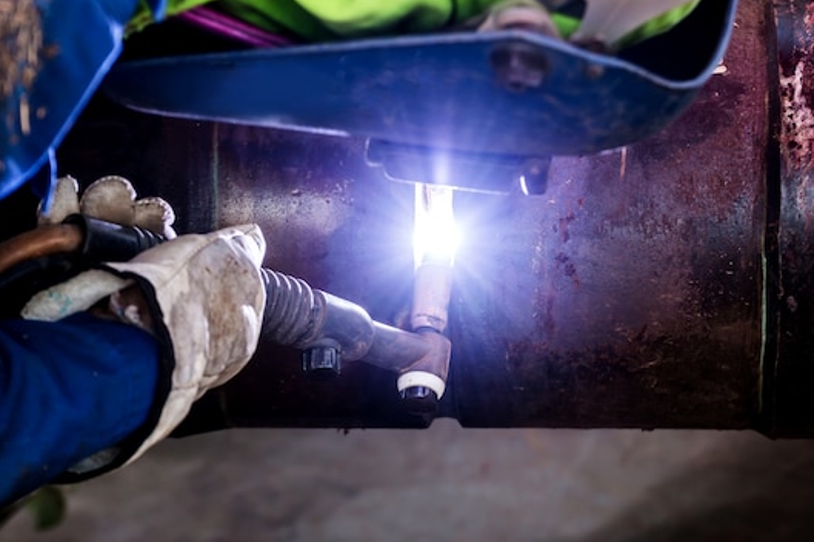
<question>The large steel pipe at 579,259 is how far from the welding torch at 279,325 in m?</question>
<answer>roughly 0.187 meters</answer>
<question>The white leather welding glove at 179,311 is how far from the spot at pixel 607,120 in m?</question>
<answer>roughly 0.222 meters</answer>
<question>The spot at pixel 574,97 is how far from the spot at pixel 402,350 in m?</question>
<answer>roughly 0.225 meters</answer>
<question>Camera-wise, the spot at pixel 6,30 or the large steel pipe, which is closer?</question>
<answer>the spot at pixel 6,30</answer>
